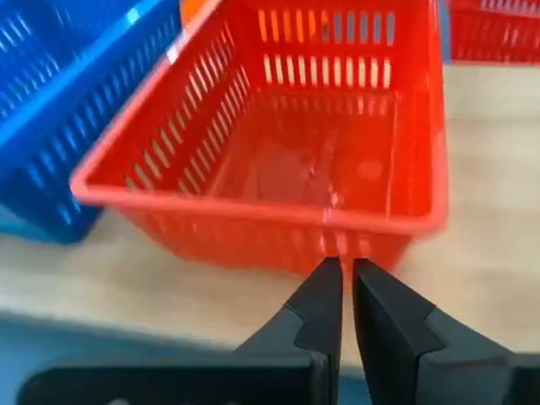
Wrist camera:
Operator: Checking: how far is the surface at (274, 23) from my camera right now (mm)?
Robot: 220 mm
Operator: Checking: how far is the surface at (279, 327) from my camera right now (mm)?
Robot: 65 mm
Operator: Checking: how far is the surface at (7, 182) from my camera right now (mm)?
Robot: 153 mm
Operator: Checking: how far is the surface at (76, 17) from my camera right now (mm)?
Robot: 254 mm
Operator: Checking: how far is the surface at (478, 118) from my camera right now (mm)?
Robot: 210 mm
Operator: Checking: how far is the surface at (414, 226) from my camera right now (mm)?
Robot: 104 mm
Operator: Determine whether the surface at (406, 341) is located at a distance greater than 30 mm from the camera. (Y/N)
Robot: Y
